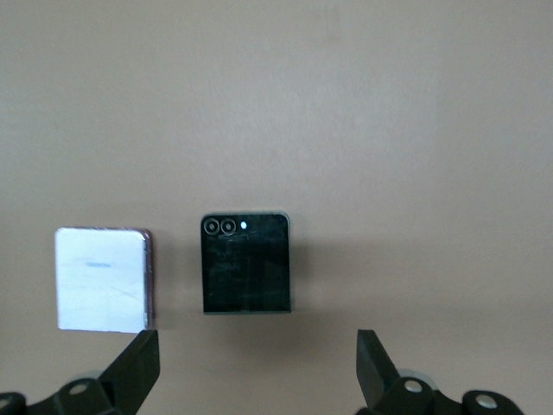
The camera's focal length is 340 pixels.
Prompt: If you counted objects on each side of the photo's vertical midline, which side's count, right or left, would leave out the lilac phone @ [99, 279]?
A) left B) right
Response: B

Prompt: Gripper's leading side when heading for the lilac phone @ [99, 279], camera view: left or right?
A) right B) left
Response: B

